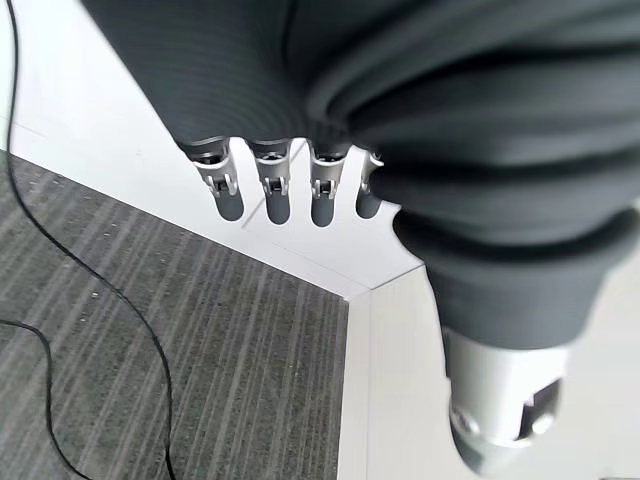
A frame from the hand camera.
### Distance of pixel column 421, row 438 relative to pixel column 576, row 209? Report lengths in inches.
25.0 inches

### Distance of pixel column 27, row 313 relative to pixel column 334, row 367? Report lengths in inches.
25.5 inches

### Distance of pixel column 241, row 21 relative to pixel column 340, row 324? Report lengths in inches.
35.0 inches

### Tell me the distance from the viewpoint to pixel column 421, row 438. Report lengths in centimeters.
57.8 centimeters

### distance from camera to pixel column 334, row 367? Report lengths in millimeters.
835 millimeters

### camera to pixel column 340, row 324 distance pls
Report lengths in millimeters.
915 millimeters

